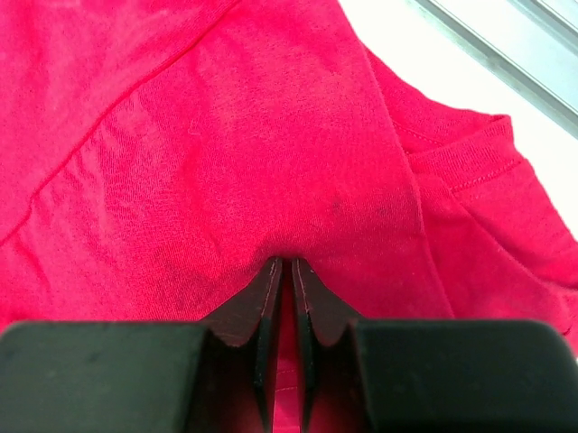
**Question:** Roughly how far is the spot at x=494, y=268 from the spot at x=41, y=116 in the actual scene? (Unit: cm)
**Answer:** Roughly 18.2 cm

**Question:** Judge whether the spot at x=41, y=116 lies more than 19 cm away from the camera.
**Answer:** No

**Question:** what depth is the spot at x=494, y=268 at
(Unit: cm)
**Answer:** Roughly 13.3 cm

**Question:** Where along the depth axis is the spot at x=145, y=125, counting from the camera? (Unit: cm)
**Answer:** Roughly 12.9 cm

